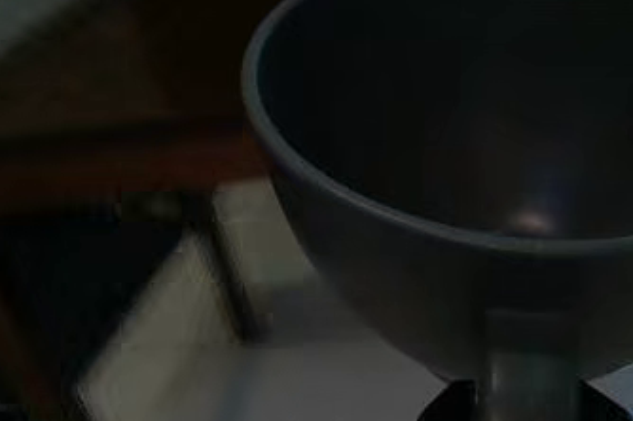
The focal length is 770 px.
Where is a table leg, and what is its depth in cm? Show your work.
Location: (52, 402)
Edge pixels: (24, 406), (64, 381)
Apparent size = √((64 - 24)² + (406 - 381)²) = 47 px
True size ≈ 4.2 cm
Depth = focal length × true size / apparent size = 770 × 4.2 / 47 = 68.8 cm
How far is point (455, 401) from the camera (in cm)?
9.3
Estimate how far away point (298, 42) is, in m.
0.126
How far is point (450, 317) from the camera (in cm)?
9.9
